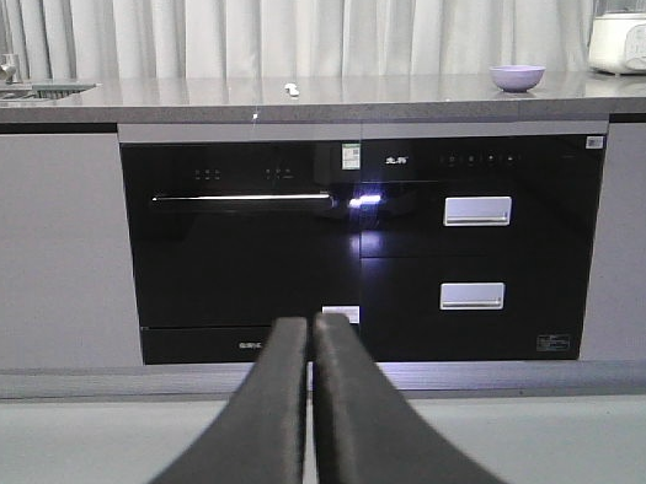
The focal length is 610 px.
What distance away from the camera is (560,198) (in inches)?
59.91

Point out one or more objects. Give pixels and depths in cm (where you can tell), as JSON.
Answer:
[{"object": "spoon", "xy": [291, 89], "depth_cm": 162.3}, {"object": "bowl", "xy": [517, 78], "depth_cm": 148.7}, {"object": "grey bench", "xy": [418, 97]}, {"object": "black built-in ovens", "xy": [357, 242], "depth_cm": 155.4}, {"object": "white appliance", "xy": [633, 14], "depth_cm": 180.8}]

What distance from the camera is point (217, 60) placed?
1.987 m

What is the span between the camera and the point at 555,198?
4.992ft

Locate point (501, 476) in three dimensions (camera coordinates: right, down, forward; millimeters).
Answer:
(404, 530, 1441)

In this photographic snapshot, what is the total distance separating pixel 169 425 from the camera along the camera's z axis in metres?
1.608

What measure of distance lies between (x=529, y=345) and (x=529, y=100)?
66.6 centimetres

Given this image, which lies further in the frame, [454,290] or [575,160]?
[454,290]

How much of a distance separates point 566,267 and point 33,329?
140.3 centimetres

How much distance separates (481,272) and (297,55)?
3.111 feet

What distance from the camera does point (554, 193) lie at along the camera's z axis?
1.517m

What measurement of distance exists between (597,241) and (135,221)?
45.75 inches

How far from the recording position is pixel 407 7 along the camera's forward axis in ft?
6.380

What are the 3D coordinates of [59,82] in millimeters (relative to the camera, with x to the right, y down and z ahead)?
(-829, -502, 1875)

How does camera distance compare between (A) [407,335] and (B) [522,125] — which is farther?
(A) [407,335]

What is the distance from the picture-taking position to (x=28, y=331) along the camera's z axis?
5.329 ft

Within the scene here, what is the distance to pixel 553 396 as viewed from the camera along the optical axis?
173.2 cm

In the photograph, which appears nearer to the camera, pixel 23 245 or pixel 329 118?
pixel 329 118
